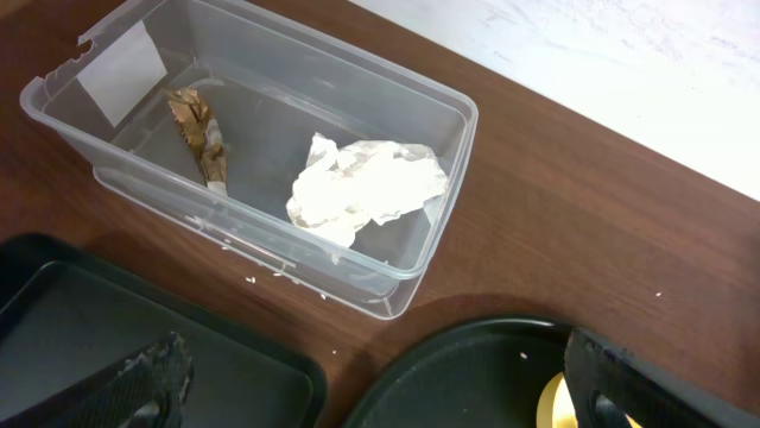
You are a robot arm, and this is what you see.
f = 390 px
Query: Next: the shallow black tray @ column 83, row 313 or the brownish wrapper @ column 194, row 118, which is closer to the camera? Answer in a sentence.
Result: That would be the shallow black tray.
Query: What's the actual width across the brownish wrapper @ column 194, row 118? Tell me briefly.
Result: Something like 34 millimeters.
